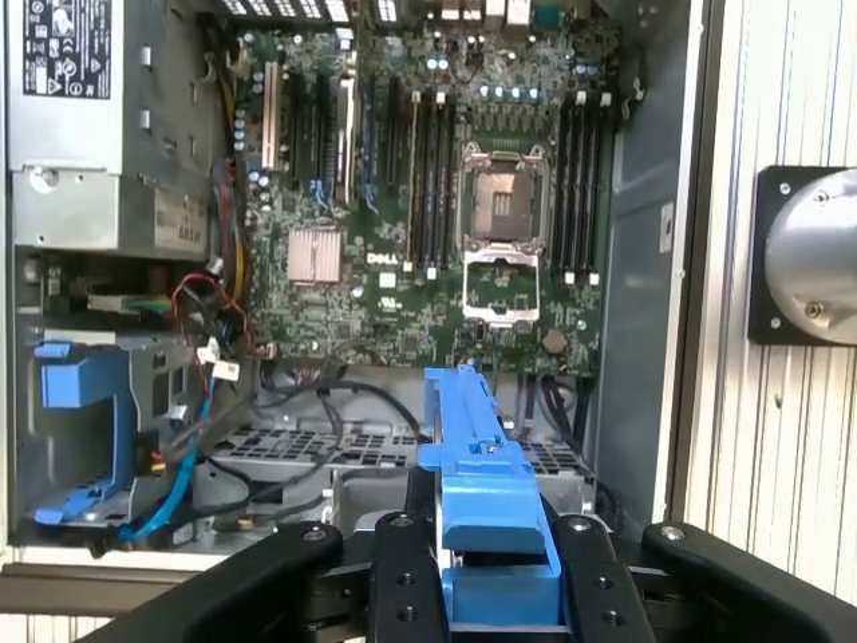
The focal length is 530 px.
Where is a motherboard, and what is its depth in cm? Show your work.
Location: (423, 164)
Edges: (241, 174), (609, 196)
Apparent span = sqrt((609 - 241)^2 + (196 - 174)^2) = 369 px
Actual span ≈ 31.4 cm
Distance = focal length * actual span / apparent span = 530 * 31.4 / 369 = 45.1 cm
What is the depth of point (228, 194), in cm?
38.0
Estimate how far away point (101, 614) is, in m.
0.325
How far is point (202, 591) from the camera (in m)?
0.082
